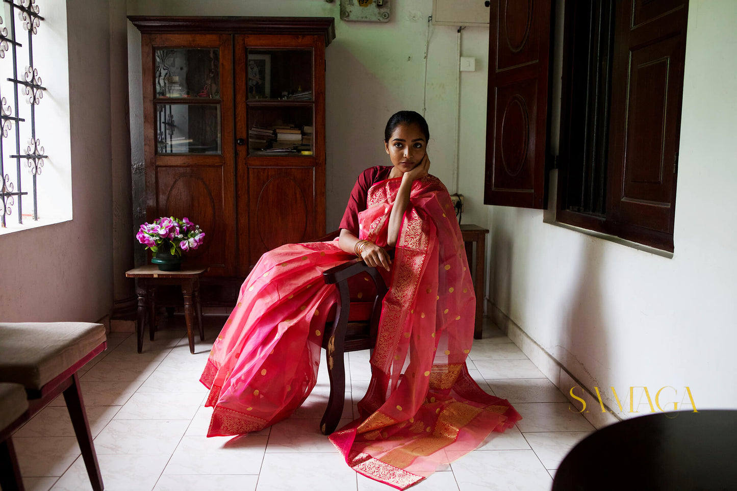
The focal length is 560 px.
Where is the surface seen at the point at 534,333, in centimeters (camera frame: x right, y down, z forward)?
(97, 51, 324)

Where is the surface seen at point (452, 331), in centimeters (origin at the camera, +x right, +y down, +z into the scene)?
(37, 37, 243)

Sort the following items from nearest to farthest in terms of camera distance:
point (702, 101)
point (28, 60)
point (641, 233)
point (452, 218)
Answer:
1. point (702, 101)
2. point (641, 233)
3. point (452, 218)
4. point (28, 60)

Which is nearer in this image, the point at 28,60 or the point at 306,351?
the point at 306,351

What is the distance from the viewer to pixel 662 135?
6.60ft

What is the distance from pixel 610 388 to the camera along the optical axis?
2287mm

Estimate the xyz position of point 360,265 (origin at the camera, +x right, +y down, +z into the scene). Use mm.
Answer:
(-31, 81, 2266)

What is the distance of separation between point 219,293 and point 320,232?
0.82 meters

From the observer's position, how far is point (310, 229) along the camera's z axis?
3787mm

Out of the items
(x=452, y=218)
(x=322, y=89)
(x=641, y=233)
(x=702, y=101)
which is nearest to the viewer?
(x=702, y=101)

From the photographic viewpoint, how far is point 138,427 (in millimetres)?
2357

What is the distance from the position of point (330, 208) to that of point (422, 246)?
2130mm

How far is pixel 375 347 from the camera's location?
2309mm

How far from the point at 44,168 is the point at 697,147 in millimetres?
3274

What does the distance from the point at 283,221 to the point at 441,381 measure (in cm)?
177

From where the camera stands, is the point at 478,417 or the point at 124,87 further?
the point at 124,87

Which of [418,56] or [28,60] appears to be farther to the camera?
[418,56]

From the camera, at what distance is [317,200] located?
147 inches

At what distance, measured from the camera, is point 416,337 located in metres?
2.28

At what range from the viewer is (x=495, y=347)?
3.50 m

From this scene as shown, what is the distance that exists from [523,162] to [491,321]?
144cm

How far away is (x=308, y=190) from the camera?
3738 mm

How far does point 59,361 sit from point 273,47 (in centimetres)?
267
